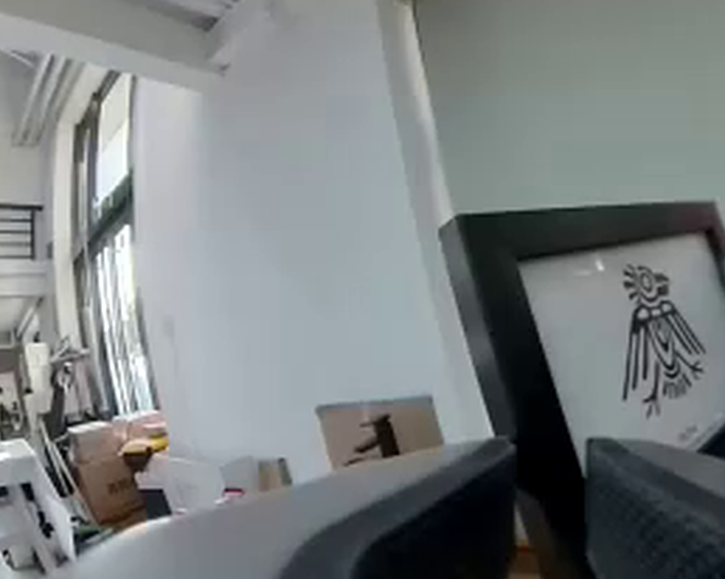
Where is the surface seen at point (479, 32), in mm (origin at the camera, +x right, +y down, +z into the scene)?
(384, -999, 1437)

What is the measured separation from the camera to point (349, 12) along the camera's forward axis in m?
1.626

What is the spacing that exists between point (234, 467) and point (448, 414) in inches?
51.39

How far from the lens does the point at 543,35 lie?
1253mm

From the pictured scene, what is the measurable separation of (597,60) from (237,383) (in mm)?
2222

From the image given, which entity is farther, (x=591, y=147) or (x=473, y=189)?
(x=473, y=189)

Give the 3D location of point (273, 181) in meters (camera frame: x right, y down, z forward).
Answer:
(-0.411, -0.473, 1.986)

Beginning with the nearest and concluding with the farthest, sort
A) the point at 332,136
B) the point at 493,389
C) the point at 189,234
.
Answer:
the point at 493,389 < the point at 332,136 < the point at 189,234

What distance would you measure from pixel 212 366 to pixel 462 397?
163.5 centimetres

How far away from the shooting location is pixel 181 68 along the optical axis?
2.186 metres

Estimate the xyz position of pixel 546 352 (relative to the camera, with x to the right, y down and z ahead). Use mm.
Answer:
(50, 19, 113)

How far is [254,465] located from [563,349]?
238.8 cm

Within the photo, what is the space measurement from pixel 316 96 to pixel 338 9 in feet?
1.288

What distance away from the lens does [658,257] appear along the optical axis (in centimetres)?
12.4

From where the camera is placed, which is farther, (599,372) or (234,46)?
(234,46)

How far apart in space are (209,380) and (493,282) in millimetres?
2684

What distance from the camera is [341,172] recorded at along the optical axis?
1.662 meters

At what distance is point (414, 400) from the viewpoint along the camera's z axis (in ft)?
4.775

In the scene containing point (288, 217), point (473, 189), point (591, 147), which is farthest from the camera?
point (288, 217)

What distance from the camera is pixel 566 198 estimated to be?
1.260m

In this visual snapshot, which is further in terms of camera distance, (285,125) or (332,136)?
(285,125)

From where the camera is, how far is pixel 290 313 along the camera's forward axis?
1941 mm

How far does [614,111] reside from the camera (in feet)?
3.653
